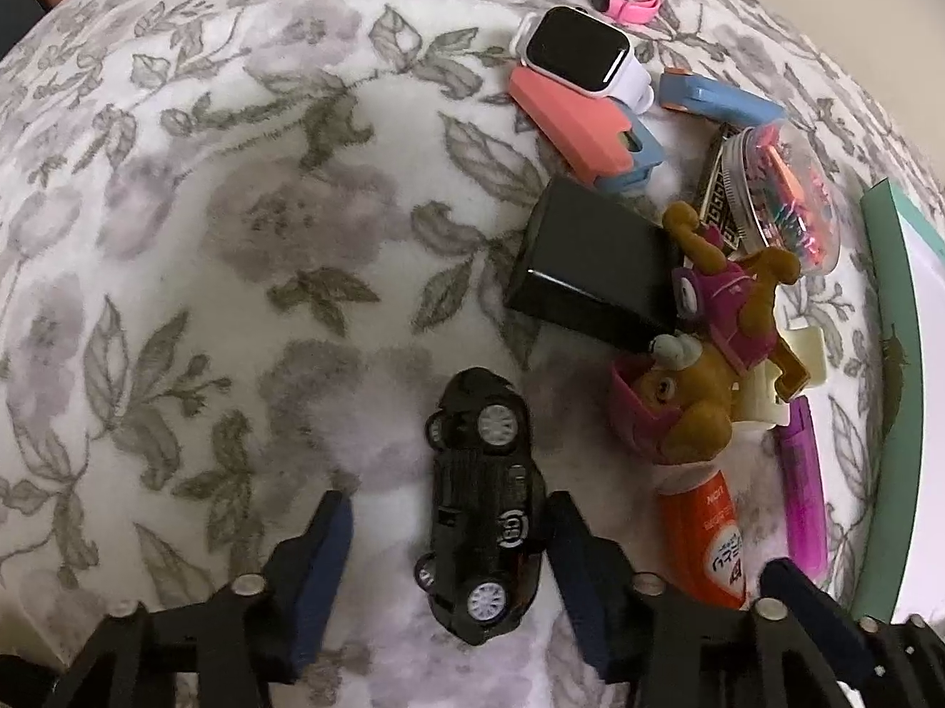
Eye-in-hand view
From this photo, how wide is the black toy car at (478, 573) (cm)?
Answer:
The estimated width of the black toy car at (478, 573) is 3 centimeters.
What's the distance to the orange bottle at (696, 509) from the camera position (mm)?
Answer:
From where the picture was taken, the orange bottle at (696, 509) is about 116 millimeters away.
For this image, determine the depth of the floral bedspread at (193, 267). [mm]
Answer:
The floral bedspread at (193, 267) has a depth from the camera of 140 millimeters.
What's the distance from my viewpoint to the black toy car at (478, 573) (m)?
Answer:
The distance from the camera to the black toy car at (478, 573) is 0.10 meters.
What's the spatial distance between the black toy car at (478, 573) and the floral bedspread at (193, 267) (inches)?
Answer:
Between the black toy car at (478, 573) and the floral bedspread at (193, 267), the distance is 6 inches.
